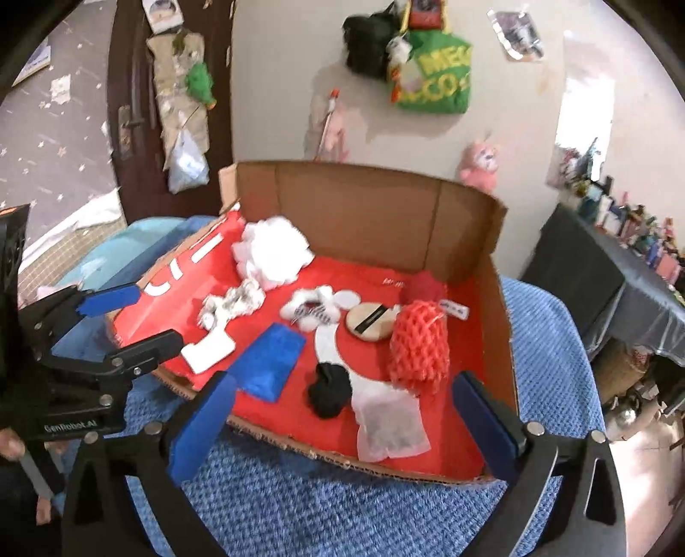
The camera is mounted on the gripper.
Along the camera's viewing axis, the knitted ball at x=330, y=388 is 18.8 centimeters out.
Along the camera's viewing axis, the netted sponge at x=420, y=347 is 19.7 centimeters out.
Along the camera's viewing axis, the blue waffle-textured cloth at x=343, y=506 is 14.3 centimeters out.
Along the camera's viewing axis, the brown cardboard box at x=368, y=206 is 30.6 centimeters out.
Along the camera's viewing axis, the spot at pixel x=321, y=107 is 104.1 centimeters out.
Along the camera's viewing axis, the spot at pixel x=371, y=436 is 17.6 centimeters out.
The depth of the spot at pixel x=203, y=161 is 102.2 centimeters.
